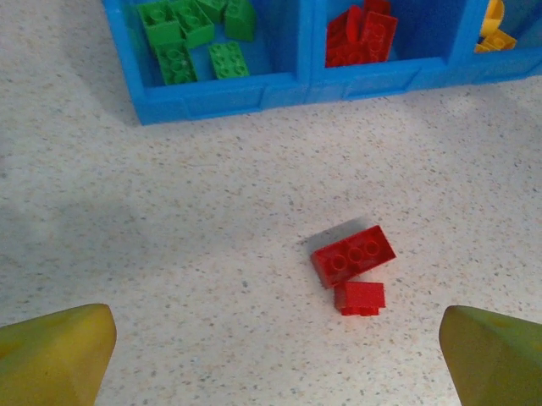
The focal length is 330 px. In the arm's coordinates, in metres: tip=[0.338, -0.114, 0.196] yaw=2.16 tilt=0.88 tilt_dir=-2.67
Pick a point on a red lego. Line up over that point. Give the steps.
Red lego: pixel (366, 249)
Spot straight below the gripper: (244, 334)
Gap right in the picture ~ 0.099 m
Gap up in the picture ~ 0.067 m
Picture right, in the arm's axes = (cos(yaw), sin(yaw)) = (cos(2.16), sin(2.16)) = (-0.556, 0.831)
Picture up, in the arm's axes = (-sin(yaw), cos(yaw)) = (-0.831, -0.556)
Move = gap right * picture right + gap up * picture up = 0.099 * (-0.556, 0.831) + 0.067 * (-0.831, -0.556) = (-0.111, 0.045) m
Goal = tip + move = (0.338, -0.114) + (-0.111, 0.045) = (0.227, -0.069) m
Distance to move = sqrt((-0.111)**2 + 0.045**2) = 0.120 m
Lined up before moving (within 0.02 m)? 0.120 >= 0.02, so no
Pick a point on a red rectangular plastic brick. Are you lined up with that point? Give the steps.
Red rectangular plastic brick: pixel (378, 27)
Spot straight below the gripper: (244, 334)
Gap right in the picture ~ 0.127 m
Gap up in the picture ~ 0.304 m
Picture right, in the arm's axes = (cos(yaw), sin(yaw)) = (cos(2.16), sin(2.16)) = (-0.556, 0.831)
Picture up, in the arm's axes = (-sin(yaw), cos(yaw)) = (-0.831, -0.556)
Move = gap right * picture right + gap up * picture up = 0.127 * (-0.556, 0.831) + 0.304 * (-0.831, -0.556) = (-0.323, -0.063) m
Goal = tip + move = (0.338, -0.114) + (-0.323, -0.063) = (0.015, -0.177) m
Distance to move = sqrt((-0.323)**2 + (-0.063)**2) = 0.329 m
Lined up (within 0.02 m)? 0.329 >= 0.02, so no
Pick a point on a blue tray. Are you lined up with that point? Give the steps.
Blue tray: pixel (434, 55)
Spot straight below the gripper: (244, 334)
Gap right in the picture ~ 0.177 m
Gap up in the picture ~ 0.263 m
Picture right, in the arm's axes = (cos(yaw), sin(yaw)) = (cos(2.16), sin(2.16)) = (-0.556, 0.831)
Picture up, in the arm's axes = (-sin(yaw), cos(yaw)) = (-0.831, -0.556)
Move = gap right * picture right + gap up * picture up = 0.177 * (-0.556, 0.831) + 0.263 * (-0.831, -0.556) = (-0.317, 0.001) m
Goal = tip + move = (0.338, -0.114) + (-0.317, 0.001) = (0.021, -0.113) m
Distance to move = sqrt((-0.317)**2 + 0.001**2) = 0.317 m
Lined up (within 0.02 m)? 0.317 >= 0.02, so no
